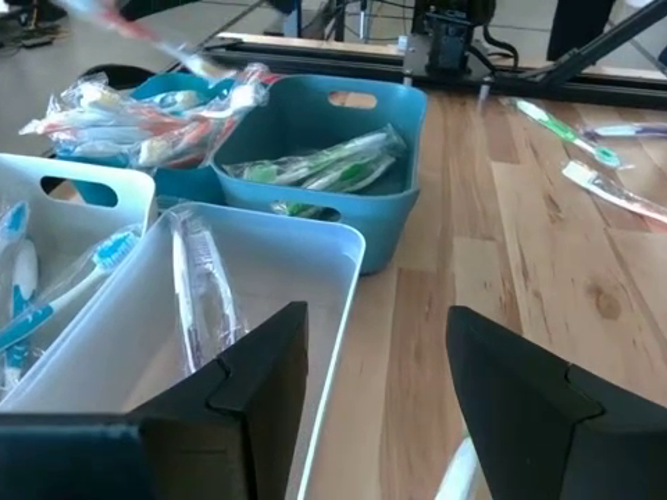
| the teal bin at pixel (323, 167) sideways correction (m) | left: 0.024 |
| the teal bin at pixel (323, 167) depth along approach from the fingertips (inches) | 10.5 |
